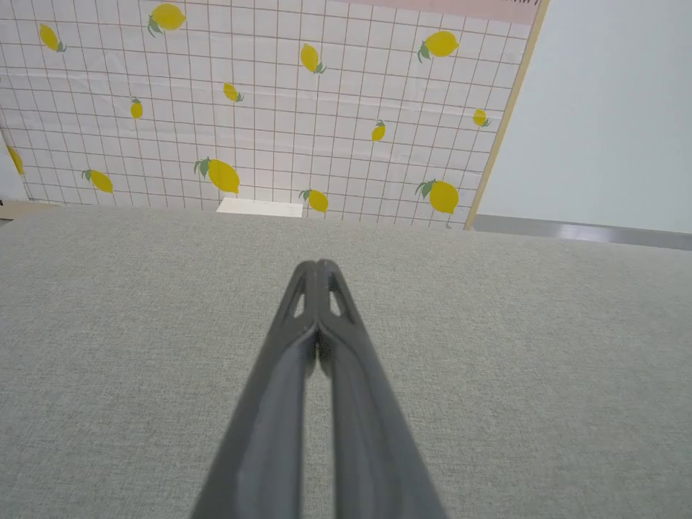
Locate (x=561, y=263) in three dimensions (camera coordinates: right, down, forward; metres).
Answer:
(0.238, 0.004, 0.418)

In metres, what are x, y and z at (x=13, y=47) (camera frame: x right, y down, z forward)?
(-0.760, -0.487, 0.674)

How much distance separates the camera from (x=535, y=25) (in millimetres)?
761

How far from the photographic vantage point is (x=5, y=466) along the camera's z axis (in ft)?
0.532

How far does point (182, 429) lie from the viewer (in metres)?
0.197

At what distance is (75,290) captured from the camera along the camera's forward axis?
0.899ft

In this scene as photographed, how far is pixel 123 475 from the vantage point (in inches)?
6.80

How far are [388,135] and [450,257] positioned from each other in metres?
0.555

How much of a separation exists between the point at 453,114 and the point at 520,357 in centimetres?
71.3

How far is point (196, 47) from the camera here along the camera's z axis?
2.349 feet

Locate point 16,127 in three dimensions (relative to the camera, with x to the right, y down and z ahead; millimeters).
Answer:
(-844, -341, 776)

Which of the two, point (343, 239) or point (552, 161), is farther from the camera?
point (552, 161)

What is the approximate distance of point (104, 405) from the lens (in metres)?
0.199

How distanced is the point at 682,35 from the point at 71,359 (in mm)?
1435

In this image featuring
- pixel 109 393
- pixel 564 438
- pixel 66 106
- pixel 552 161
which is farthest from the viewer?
pixel 552 161

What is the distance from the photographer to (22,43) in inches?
26.45

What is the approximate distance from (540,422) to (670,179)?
134.1 cm

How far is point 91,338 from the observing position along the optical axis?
0.775 ft

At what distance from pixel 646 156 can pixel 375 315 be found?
4.118ft

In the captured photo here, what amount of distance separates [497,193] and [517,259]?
2.682 ft

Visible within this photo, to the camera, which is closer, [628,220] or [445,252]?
[445,252]

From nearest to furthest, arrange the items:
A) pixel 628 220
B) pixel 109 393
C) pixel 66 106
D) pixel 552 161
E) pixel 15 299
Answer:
pixel 109 393 → pixel 15 299 → pixel 66 106 → pixel 552 161 → pixel 628 220

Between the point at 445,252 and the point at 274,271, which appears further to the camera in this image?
the point at 445,252
